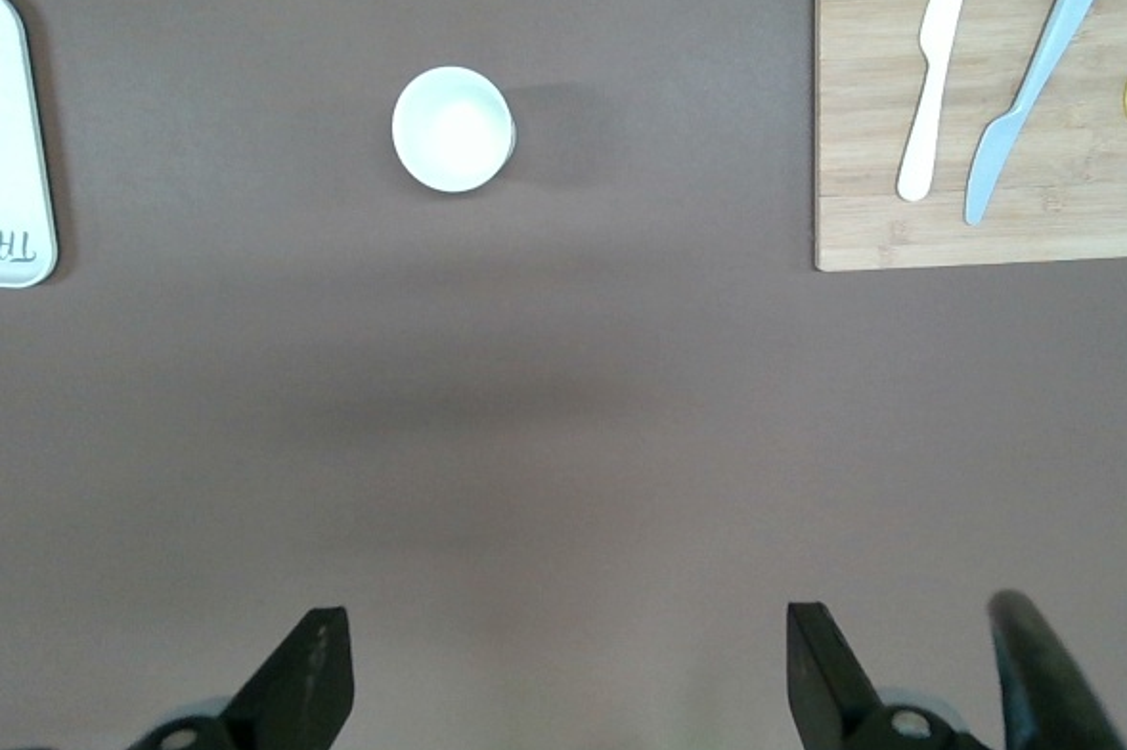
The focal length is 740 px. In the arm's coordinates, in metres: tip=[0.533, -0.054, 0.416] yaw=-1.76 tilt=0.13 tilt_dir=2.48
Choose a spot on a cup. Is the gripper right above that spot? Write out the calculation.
Cup: at (452, 123)
Where the gripper would land: (630, 297)
Gap right in the picture ≈ -0.113 m
Gap up in the picture ≈ 0.127 m
Picture right, in the arm's axes = (cos(yaw), sin(yaw)) = (cos(-1.76), sin(-1.76)) = (-0.188, -0.982)
Picture up, in the arm's axes = (-sin(yaw), cos(yaw)) = (0.982, -0.188)
Move = gap right × picture right + gap up × picture up = -0.113 × (-0.188, -0.982) + 0.127 × (0.982, -0.188) = (0.146, 0.087) m
New position = tip + move = (0.533, -0.054) + (0.146, 0.087) = (0.679, 0.033) m
Length of the move = √(0.146² + 0.087²) = 0.170 m
Lined up (within 0.02 m)? 0.170 ≥ 0.02, so no
